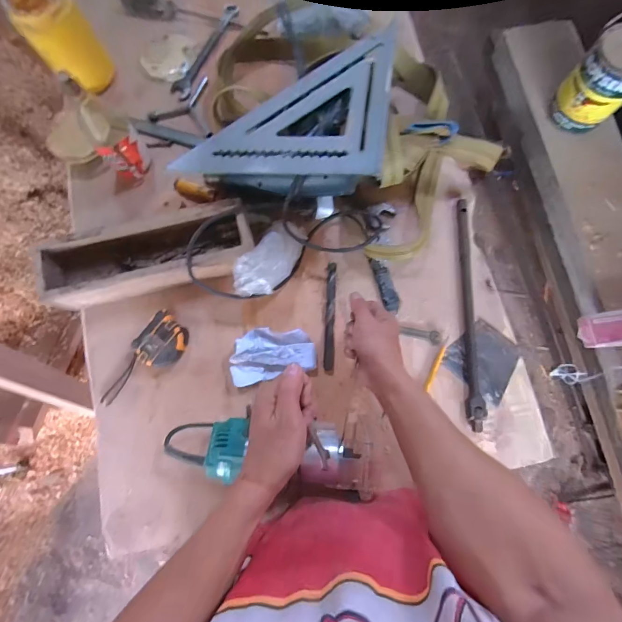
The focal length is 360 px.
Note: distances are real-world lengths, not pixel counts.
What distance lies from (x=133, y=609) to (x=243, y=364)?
0.310 meters

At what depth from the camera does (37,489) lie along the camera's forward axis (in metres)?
1.245

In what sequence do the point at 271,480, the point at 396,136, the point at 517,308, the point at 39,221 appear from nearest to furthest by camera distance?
1. the point at 271,480
2. the point at 396,136
3. the point at 39,221
4. the point at 517,308

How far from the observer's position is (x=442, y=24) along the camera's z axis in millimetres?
1563

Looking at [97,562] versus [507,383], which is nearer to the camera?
[507,383]

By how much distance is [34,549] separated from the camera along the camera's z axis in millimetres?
1223

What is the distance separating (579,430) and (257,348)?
49.95 inches

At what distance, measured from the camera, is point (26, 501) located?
123.9cm

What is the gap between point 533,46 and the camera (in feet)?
3.822

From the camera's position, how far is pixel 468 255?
581 millimetres

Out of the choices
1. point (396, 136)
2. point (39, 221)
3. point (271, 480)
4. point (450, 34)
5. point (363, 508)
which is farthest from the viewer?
point (450, 34)

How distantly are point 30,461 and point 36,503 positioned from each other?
146mm

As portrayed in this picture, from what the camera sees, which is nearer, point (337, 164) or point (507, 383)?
point (337, 164)

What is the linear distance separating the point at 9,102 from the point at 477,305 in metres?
1.579

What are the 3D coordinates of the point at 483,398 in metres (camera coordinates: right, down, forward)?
(0.263, 0.133, 0.545)

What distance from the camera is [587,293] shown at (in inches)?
38.85

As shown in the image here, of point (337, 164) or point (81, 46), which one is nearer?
point (337, 164)

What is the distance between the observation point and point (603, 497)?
3.957 ft

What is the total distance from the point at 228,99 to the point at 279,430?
578 mm

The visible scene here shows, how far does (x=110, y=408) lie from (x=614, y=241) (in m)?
1.295

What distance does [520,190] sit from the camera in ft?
4.325

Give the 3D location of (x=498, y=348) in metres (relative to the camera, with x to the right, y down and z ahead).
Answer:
(0.297, 0.059, 0.567)

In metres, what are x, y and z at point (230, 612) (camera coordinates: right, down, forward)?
(-0.062, 0.231, 0.275)
